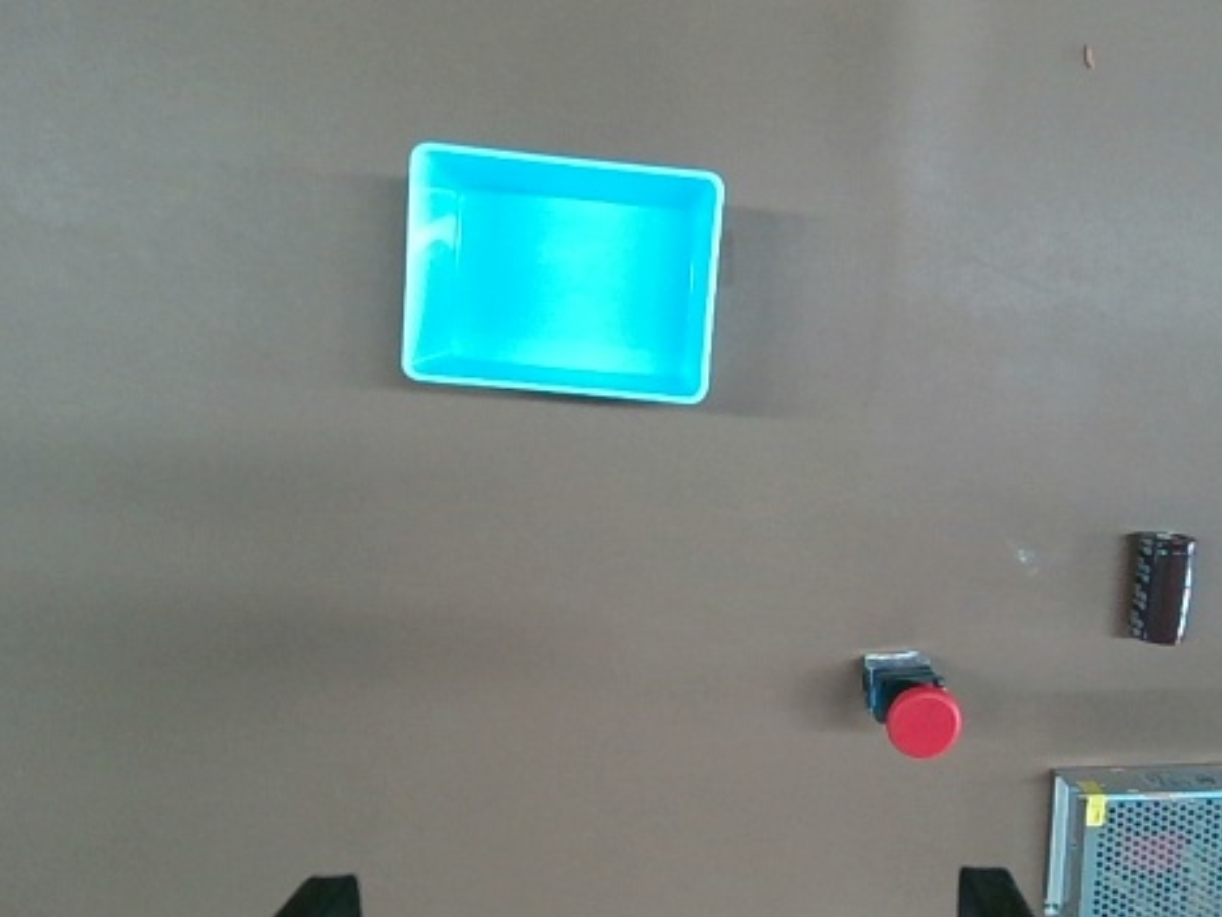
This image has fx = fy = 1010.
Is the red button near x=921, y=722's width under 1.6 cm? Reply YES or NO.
NO

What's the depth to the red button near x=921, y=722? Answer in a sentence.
Its depth is about 51.5 cm.

